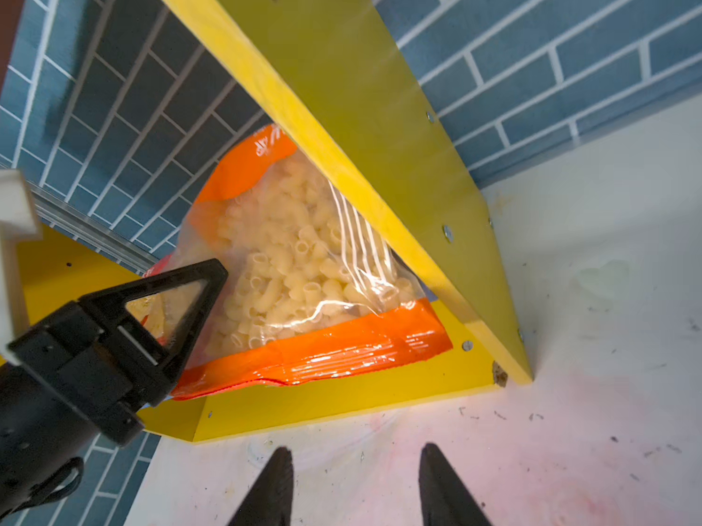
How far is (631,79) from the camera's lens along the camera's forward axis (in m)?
0.311

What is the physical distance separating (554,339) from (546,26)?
259mm

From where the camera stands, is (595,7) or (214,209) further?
(595,7)

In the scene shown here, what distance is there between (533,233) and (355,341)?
242 mm

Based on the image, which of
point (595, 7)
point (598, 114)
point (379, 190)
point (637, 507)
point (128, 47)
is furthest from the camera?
point (128, 47)

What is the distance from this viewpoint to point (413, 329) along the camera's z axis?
0.149 metres

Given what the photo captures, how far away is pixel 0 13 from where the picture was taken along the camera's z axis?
0.840ft

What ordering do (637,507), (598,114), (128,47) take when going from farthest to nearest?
(128,47)
(598,114)
(637,507)

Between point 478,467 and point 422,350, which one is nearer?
point 422,350

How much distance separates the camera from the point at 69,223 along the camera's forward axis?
63.0 cm

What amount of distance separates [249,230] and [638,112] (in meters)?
0.385

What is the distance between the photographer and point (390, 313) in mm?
152

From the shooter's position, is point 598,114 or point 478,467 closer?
point 478,467

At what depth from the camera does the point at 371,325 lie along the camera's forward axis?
0.508ft

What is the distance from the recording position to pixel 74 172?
21.83 inches

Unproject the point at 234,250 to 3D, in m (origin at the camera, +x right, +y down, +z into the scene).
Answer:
(-0.080, -0.007, 0.218)

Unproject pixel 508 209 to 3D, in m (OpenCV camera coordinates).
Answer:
(0.170, -0.053, 0.347)

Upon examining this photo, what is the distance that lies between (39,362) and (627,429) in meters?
0.318

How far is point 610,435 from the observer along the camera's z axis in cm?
19.8

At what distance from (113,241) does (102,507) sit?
0.471 meters

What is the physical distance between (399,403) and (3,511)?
259 millimetres

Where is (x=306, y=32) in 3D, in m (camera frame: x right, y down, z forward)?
(-0.017, -0.083, 0.127)

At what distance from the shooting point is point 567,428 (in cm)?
21.4
